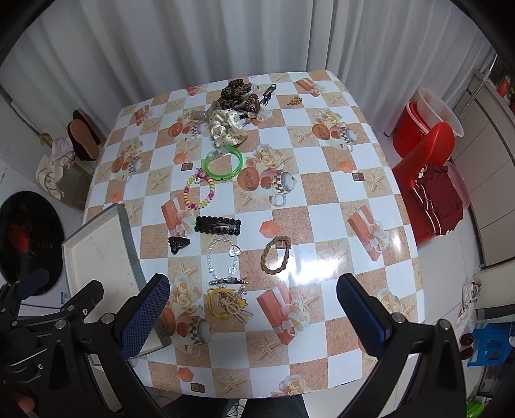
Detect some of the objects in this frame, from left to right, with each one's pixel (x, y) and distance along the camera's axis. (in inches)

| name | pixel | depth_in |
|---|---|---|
| white tray | [103, 250] | 13.1 |
| black beaded hair clip | [176, 243] | 13.0 |
| colorful beaded bracelet | [197, 177] | 14.6 |
| black beaded hair clip | [208, 224] | 13.3 |
| yellow hair tie | [211, 292] | 12.0 |
| green bracelet | [223, 150] | 15.5 |
| cream satin scrunchie | [227, 129] | 15.0 |
| black claw clip | [267, 95] | 17.7 |

